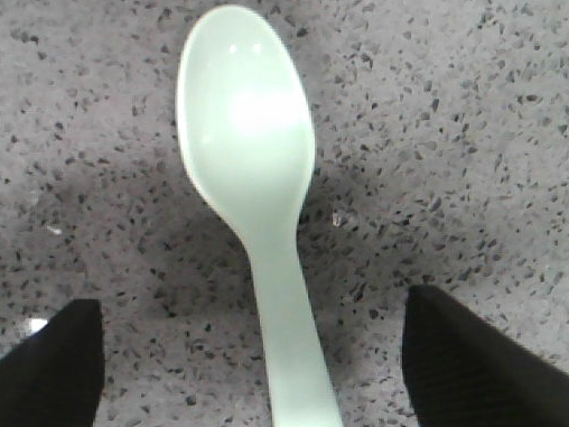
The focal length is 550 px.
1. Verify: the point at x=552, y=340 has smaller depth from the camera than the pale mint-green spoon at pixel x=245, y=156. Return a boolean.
false
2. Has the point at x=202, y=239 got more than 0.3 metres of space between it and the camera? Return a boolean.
false
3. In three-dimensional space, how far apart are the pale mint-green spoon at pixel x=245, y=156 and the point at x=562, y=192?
0.09 metres
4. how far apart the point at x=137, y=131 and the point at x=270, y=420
0.09 metres
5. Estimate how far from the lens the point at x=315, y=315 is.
0.15 metres
